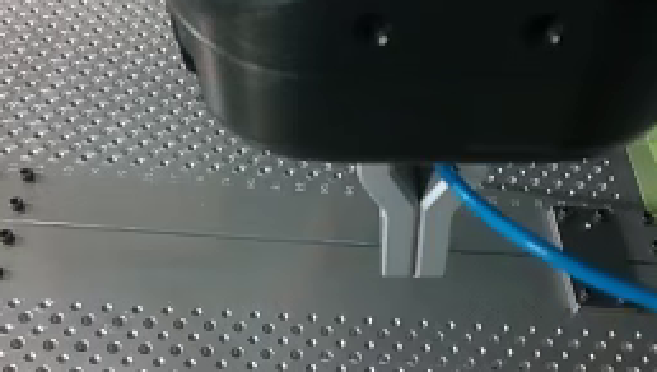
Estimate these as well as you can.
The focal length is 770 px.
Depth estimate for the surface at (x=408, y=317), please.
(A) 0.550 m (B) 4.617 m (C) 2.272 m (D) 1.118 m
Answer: A
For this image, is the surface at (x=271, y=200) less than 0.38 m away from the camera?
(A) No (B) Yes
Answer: A
